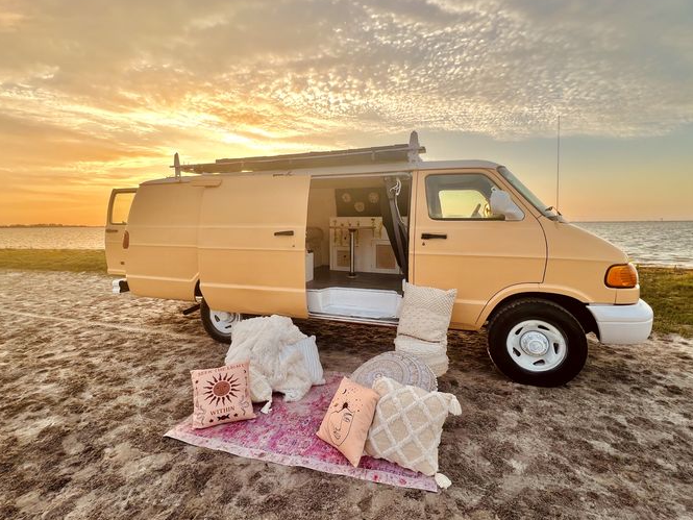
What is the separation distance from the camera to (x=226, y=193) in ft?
16.9

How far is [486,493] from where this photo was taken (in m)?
2.55

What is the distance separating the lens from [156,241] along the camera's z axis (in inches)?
221

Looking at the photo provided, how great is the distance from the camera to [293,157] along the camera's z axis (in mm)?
5041

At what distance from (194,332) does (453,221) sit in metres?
4.73

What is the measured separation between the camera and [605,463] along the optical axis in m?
2.87

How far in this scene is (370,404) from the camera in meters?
2.93

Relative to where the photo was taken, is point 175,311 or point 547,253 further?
point 175,311

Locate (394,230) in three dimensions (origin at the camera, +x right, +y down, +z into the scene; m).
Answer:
(0.65, -0.41, 4.93)

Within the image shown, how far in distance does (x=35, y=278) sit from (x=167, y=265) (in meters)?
11.8

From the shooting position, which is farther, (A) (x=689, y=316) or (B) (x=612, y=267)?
(A) (x=689, y=316)

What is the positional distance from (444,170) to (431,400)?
2642mm

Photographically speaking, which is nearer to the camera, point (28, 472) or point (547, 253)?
point (28, 472)

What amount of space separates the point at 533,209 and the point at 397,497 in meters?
3.18

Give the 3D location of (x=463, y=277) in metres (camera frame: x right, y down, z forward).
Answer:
(1.36, 0.20, 4.23)

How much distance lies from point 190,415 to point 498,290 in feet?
11.5

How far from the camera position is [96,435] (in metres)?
3.28

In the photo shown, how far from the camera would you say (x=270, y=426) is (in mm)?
3373

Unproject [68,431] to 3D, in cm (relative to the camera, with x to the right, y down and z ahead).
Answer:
(-252, 155, 334)

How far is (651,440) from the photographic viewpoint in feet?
10.4

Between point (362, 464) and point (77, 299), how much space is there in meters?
9.59

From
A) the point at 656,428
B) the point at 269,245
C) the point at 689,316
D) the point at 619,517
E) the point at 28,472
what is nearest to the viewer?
the point at 619,517

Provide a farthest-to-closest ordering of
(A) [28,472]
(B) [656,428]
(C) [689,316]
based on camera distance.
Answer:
(C) [689,316] > (B) [656,428] > (A) [28,472]
